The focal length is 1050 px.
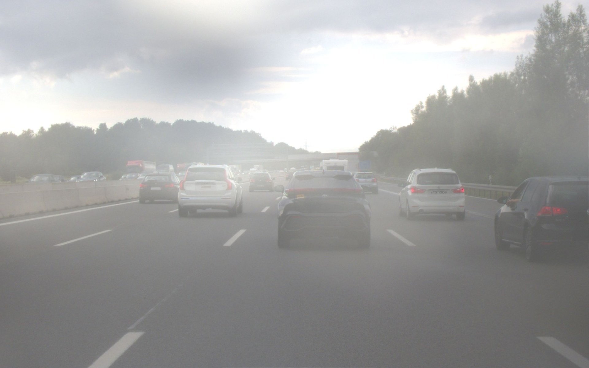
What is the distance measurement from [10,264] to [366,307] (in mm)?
7224

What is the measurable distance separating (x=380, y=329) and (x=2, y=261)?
30.1 ft

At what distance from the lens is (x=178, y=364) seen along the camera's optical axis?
317 inches

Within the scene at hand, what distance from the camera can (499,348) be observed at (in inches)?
351

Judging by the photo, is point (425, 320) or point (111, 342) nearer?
point (111, 342)

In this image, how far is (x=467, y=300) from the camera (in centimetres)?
1222

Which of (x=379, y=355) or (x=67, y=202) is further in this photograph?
(x=67, y=202)

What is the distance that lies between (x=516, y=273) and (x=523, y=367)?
8.24 metres

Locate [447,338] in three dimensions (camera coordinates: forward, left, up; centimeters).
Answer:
(931, -137, -139)

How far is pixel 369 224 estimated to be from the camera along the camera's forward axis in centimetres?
1878

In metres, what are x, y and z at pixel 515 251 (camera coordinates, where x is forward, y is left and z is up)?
(16.12, -3.41, -1.08)

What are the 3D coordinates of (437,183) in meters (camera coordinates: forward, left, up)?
(31.08, -4.29, -0.10)

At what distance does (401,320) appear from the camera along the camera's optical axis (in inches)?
413

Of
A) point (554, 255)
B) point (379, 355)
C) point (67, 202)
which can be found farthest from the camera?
point (67, 202)

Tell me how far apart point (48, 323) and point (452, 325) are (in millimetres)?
3911

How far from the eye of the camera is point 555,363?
27.0 feet

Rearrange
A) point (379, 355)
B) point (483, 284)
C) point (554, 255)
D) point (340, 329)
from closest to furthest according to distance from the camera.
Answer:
point (379, 355) < point (340, 329) < point (483, 284) < point (554, 255)

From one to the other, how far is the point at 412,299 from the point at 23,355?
517 centimetres

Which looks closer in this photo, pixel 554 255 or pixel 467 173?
pixel 554 255

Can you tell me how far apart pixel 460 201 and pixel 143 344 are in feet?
74.9

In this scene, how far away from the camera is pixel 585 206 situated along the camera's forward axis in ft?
52.4

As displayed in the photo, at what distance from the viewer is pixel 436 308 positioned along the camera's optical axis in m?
11.5

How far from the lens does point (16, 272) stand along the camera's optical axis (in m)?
15.3
